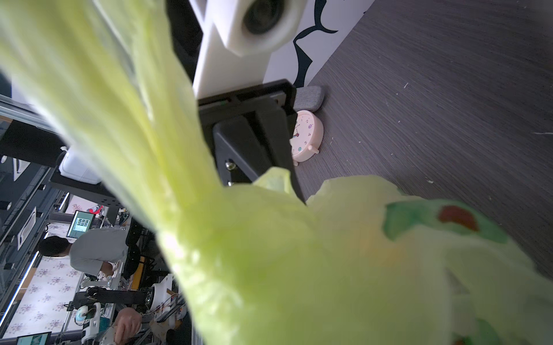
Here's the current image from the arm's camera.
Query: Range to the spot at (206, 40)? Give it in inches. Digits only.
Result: 3.5
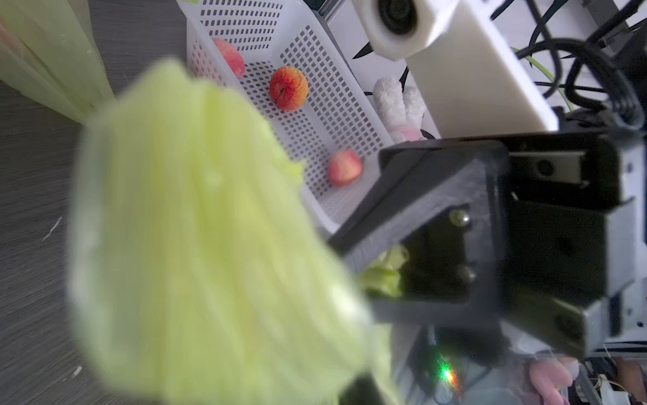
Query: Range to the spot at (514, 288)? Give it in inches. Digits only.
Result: 4.2
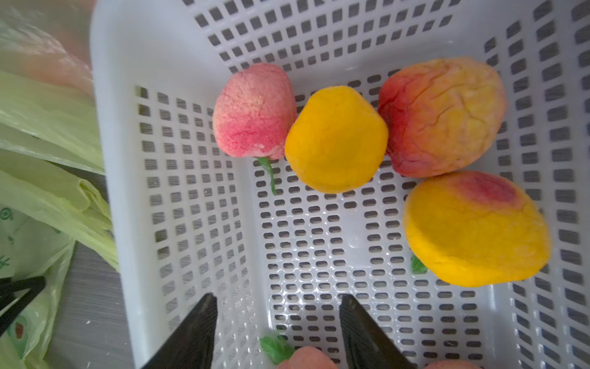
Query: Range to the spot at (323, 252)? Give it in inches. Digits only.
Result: 7.7
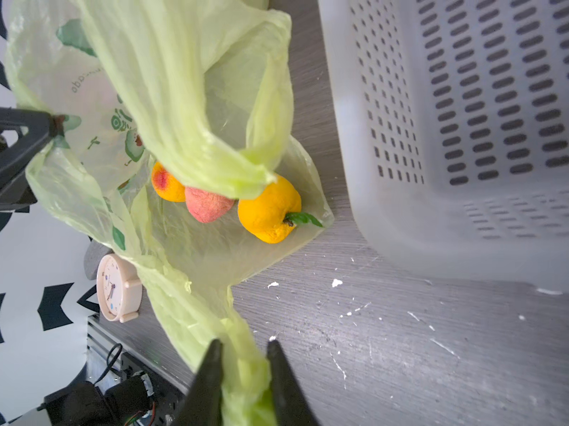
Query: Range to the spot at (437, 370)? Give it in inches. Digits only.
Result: 8.0
